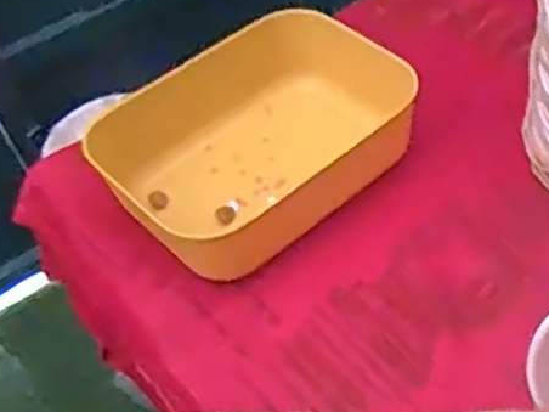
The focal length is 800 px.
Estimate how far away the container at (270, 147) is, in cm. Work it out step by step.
Edges: (142, 226), (377, 43)
Physical size ≈ 19.0 cm
Size in the image = √((377 − 142)² + (226 − 43)²) = 298 px
Distance = focal length × physical size / size in the image = 800 × 19.0 / 298 = 51.0 cm
